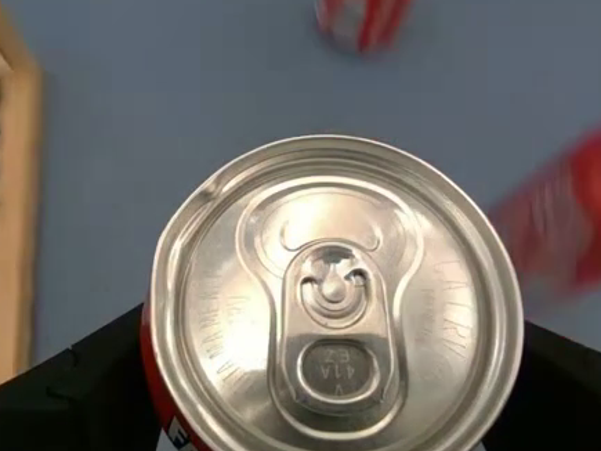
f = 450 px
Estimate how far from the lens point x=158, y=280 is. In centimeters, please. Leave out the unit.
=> 7.5
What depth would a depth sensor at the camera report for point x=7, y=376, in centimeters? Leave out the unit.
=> 22.7
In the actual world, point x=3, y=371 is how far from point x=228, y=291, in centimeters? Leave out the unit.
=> 22.3
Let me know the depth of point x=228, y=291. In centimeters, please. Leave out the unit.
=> 7.7
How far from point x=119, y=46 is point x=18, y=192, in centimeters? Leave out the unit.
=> 14.4
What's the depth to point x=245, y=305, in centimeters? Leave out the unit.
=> 7.7
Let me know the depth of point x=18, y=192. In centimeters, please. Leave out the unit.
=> 26.7
